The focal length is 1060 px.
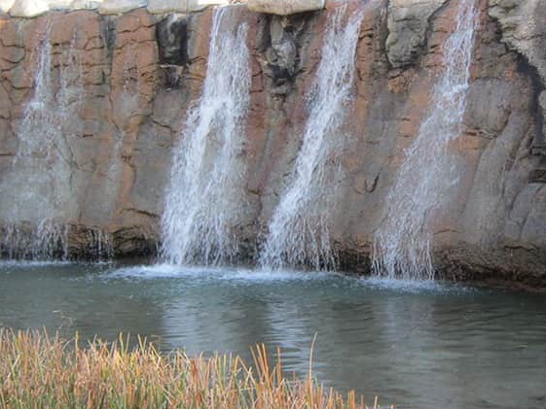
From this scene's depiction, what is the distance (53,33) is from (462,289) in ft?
24.5

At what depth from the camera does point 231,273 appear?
42.0ft

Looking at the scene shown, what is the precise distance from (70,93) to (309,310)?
666 centimetres

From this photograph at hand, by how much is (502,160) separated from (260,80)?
12.7ft

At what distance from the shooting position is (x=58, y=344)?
5.08 metres

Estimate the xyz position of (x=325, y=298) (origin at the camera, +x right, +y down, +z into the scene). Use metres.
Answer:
(0.53, 0.94, 10.64)

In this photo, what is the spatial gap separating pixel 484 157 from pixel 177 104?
4.71m

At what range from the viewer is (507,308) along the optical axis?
9867mm

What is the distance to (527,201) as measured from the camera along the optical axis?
11050 millimetres

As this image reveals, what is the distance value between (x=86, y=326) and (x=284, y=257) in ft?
13.4

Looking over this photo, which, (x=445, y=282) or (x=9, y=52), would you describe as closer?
(x=445, y=282)

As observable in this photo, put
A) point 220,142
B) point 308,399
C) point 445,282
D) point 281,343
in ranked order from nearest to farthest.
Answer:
point 308,399 < point 281,343 < point 445,282 < point 220,142

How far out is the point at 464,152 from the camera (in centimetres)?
1188

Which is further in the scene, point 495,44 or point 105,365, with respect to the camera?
point 495,44

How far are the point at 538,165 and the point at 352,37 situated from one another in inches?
127

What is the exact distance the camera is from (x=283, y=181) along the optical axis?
13321 millimetres

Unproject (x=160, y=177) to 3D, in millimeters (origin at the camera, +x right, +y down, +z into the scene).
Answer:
(-1508, -370, 14377)

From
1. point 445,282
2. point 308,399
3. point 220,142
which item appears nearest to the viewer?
point 308,399

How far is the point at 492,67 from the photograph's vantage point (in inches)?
466

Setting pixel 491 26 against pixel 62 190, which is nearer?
pixel 491 26

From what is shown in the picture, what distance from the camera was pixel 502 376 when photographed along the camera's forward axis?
284 inches

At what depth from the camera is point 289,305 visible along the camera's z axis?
33.8ft

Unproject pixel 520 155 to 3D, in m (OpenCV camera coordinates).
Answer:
(2.68, -0.52, 11.35)
